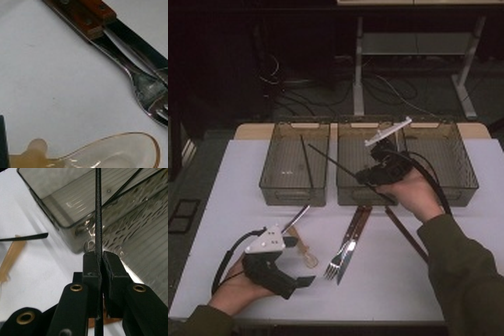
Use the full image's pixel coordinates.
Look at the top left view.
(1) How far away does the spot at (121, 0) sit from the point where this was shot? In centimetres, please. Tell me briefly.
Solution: In camera coordinates, the spot at (121, 0) has a depth of 23.1 centimetres.
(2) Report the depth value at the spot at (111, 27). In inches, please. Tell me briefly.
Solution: Looking through the camera, the spot at (111, 27) is about 7.7 inches away.
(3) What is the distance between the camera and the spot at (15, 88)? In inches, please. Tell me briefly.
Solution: The spot at (15, 88) is at a depth of 6.7 inches.
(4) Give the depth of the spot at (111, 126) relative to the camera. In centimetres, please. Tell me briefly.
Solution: The spot at (111, 126) is at a depth of 15.2 centimetres.
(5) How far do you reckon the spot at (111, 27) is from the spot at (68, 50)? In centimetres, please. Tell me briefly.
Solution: A string stretched from the spot at (111, 27) to the spot at (68, 50) would measure 3.4 centimetres.
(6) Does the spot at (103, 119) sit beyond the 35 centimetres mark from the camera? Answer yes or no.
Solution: no
